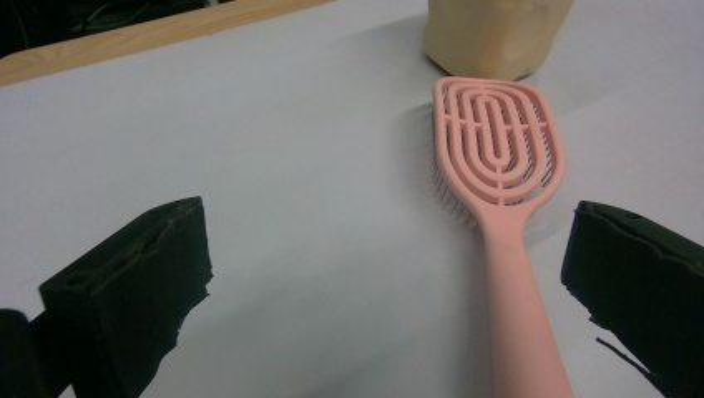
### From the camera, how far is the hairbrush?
About 0.204 m.

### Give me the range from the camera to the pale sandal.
No pale sandal in this image.

